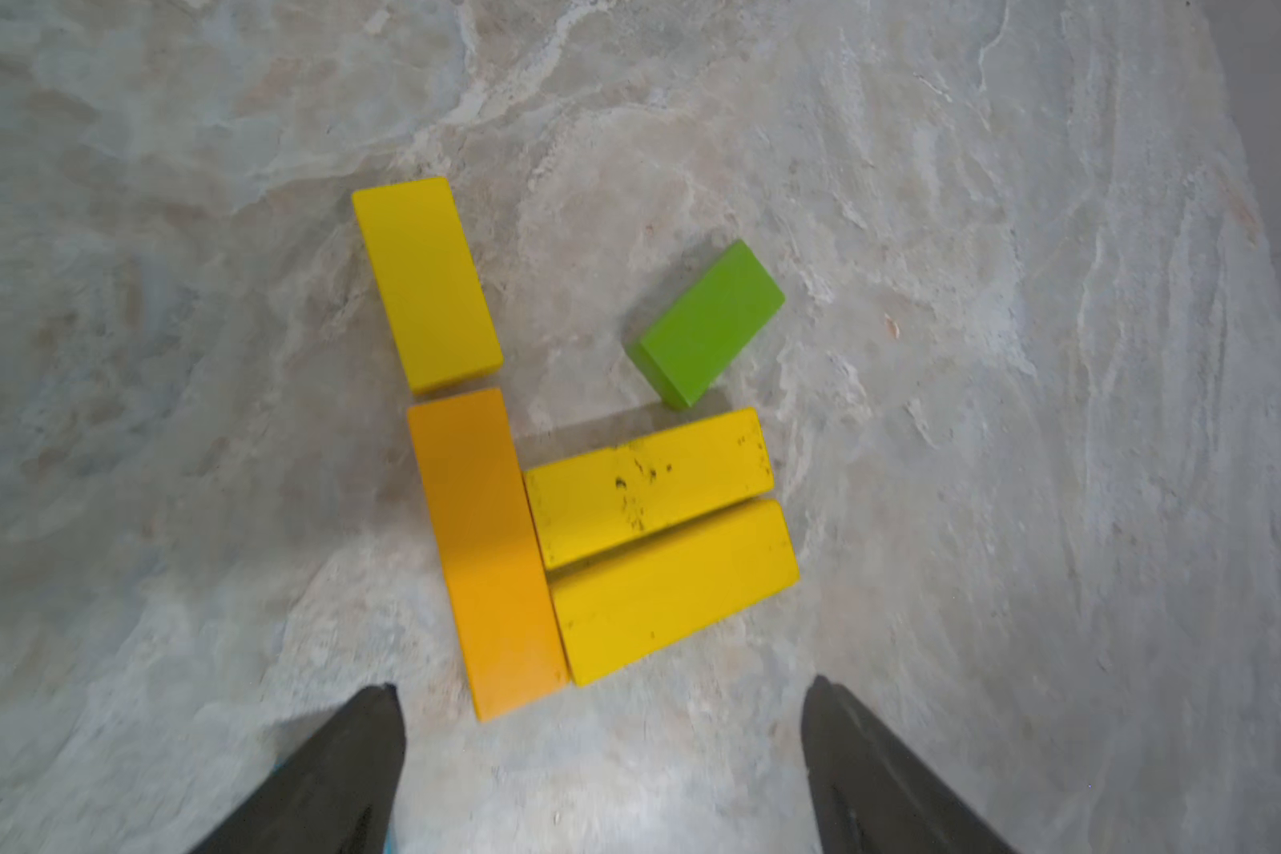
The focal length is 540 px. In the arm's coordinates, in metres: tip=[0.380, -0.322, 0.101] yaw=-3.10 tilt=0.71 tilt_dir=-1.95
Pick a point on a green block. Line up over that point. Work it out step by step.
Green block: pixel (707, 322)
Going straight down, the gripper lands at: (530, 620)
Offset right in the picture ≈ 0.067 m
Offset up in the picture ≈ 0.094 m
Picture right, in the arm's axes = (cos(yaw), sin(yaw)) = (cos(-3.10), sin(-3.10)) = (-0.999, -0.042)
Picture up, in the arm's axes = (-sin(yaw), cos(yaw)) = (0.042, -0.999)
Move = offset right × picture right + offset up × picture up = 0.067 × (-0.999, -0.042) + 0.094 × (0.042, -0.999) = (-0.063, -0.097) m
Goal = tip + move = (0.380, -0.322) + (-0.063, -0.097) = (0.317, -0.419) m
Distance to move = √((-0.063)² + (-0.097)²) = 0.116 m
Lined up before moving (within 0.02 m)? 0.116 ≥ 0.02, so no
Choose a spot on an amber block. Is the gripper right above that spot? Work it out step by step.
Amber block: pixel (487, 553)
Going straight down, the gripper lands at: (530, 620)
Offset right in the picture ≈ -0.013 m
Offset up in the picture ≈ 0.019 m
Picture right, in the arm's axes = (cos(yaw), sin(yaw)) = (cos(-3.10), sin(-3.10)) = (-0.999, -0.042)
Picture up, in the arm's axes = (-sin(yaw), cos(yaw)) = (0.042, -0.999)
Move = offset right × picture right + offset up × picture up = -0.013 × (-0.999, -0.042) + 0.019 × (0.042, -0.999) = (0.014, -0.018) m
Goal = tip + move = (0.380, -0.322) + (0.014, -0.018) = (0.394, -0.340) m
Distance to move = √(0.014² + (-0.018)²) = 0.023 m
Lined up (within 0.02 m)? 0.023 ≥ 0.02, so no
